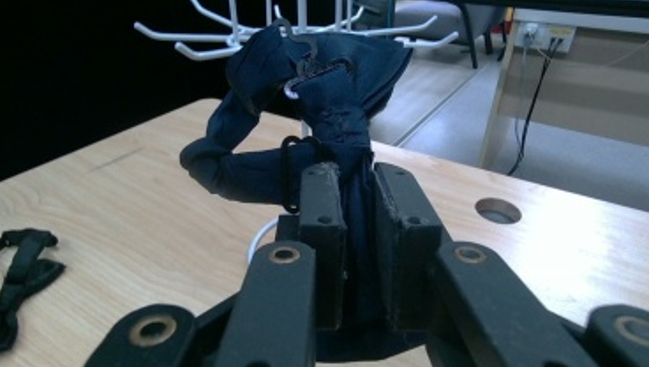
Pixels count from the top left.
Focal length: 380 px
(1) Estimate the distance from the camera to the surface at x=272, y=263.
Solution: Maybe 0.068 m.
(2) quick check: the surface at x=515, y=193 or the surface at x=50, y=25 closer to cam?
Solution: It's the surface at x=515, y=193.
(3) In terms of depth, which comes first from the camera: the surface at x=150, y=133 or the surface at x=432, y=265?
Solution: Should be the surface at x=432, y=265.
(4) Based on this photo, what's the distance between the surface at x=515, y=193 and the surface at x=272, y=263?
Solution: roughly 0.460 m
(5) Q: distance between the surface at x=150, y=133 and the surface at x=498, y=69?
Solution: Around 2.895 m, point to point.
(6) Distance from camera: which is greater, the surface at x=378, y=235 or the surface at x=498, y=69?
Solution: The surface at x=498, y=69 sits farther back.
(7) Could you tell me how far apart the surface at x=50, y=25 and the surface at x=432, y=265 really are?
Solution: roughly 1.060 m
